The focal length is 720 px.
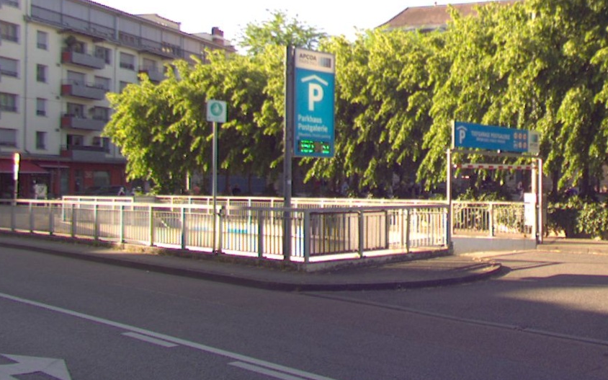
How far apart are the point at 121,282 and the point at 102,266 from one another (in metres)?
3.32

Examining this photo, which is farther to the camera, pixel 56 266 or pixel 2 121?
pixel 2 121

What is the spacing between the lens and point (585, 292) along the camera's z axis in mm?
10184

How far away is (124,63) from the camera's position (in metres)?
75.9

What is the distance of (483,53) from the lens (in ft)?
70.3

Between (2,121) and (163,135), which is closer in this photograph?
(163,135)

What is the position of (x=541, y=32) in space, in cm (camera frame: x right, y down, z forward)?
(644, -415, 1868)

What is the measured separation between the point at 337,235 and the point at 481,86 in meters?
9.62

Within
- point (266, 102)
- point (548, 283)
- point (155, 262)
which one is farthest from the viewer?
point (266, 102)

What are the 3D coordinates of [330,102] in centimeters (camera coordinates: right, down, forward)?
(56, -165, 1412)

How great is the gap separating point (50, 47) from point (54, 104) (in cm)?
481

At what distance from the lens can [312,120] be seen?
45.4ft

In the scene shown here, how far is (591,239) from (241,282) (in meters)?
10.6

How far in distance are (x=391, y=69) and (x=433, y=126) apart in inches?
184

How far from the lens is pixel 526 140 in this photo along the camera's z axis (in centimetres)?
1731

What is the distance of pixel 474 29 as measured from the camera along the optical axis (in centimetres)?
2181

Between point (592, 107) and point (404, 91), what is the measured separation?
33.2 ft

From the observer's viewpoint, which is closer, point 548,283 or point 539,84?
point 548,283

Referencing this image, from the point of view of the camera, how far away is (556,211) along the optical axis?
1958 cm

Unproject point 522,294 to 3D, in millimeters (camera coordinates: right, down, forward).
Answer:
(3233, 1510, 10309)

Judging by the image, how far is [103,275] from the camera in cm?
1400

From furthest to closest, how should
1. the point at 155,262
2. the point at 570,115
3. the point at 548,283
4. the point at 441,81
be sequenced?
the point at 441,81 > the point at 570,115 > the point at 155,262 > the point at 548,283

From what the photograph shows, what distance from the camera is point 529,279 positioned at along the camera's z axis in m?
11.7
